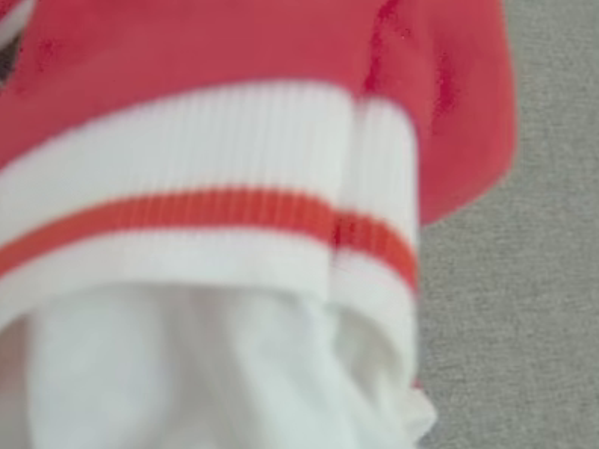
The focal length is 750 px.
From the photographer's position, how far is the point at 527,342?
0.216 m

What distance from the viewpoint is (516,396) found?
0.206 meters

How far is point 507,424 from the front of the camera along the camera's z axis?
0.661 ft

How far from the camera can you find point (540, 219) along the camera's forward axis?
0.769ft

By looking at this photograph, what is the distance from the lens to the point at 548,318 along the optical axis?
22.1 centimetres

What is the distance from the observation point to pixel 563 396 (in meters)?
0.214

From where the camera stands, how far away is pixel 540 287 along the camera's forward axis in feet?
0.738

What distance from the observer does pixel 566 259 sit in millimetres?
233

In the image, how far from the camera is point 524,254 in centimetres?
22.7
